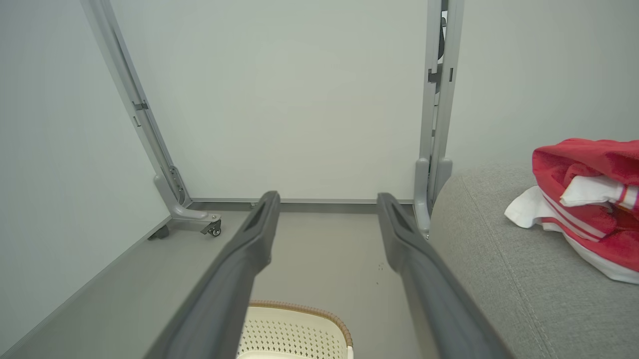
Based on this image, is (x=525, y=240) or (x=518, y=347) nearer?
(x=518, y=347)

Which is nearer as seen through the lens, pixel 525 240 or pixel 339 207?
pixel 525 240

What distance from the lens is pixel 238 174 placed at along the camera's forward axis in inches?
37.75

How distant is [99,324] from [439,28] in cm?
122.5

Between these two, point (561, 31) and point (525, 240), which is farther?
point (561, 31)

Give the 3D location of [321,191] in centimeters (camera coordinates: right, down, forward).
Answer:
(1.3, 4.5, 91.5)

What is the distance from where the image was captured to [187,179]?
3.365 ft

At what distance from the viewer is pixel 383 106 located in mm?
728

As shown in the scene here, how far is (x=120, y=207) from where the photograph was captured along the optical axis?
77.0 centimetres

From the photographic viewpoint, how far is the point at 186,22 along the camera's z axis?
727 mm

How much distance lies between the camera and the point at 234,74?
0.775 m

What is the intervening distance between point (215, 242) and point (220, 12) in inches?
29.89

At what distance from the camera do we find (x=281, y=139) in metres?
0.849

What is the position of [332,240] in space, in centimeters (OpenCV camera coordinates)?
(5.1, 20.7, 83.2)

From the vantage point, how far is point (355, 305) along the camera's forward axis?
2.010ft

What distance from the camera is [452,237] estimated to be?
40.4 centimetres

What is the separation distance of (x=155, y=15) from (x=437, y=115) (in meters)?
0.916

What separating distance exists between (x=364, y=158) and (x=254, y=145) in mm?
392

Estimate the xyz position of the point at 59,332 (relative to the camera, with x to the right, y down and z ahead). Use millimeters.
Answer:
(-737, 435, 650)

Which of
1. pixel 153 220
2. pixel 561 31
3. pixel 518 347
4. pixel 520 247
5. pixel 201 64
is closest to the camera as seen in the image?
pixel 518 347

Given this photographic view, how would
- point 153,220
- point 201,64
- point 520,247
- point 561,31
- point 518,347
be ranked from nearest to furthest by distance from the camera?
1. point 518,347
2. point 520,247
3. point 561,31
4. point 201,64
5. point 153,220

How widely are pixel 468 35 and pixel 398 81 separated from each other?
19.5 centimetres

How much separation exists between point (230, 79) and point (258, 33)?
0.558ft
